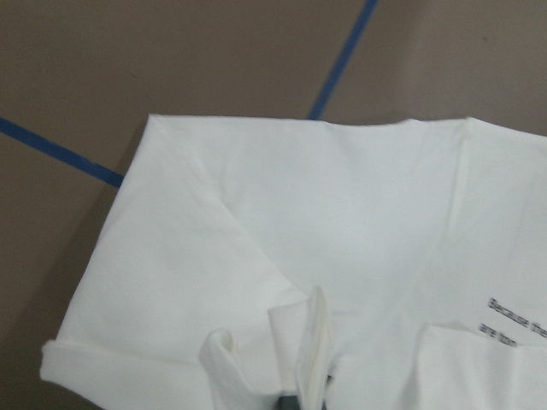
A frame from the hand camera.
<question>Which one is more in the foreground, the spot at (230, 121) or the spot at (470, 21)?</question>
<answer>the spot at (230, 121)</answer>
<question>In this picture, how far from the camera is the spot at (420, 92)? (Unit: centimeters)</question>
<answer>36.0 cm</answer>
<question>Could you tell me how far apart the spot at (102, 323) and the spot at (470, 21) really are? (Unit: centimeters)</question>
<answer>41.5 cm</answer>
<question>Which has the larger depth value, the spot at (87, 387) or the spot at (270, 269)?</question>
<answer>the spot at (270, 269)</answer>
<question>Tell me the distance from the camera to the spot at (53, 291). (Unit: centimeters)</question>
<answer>27.7 cm</answer>
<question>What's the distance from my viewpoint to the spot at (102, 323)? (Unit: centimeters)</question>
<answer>26.4 cm</answer>
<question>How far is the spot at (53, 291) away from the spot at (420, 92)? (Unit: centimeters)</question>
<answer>34.0 cm</answer>
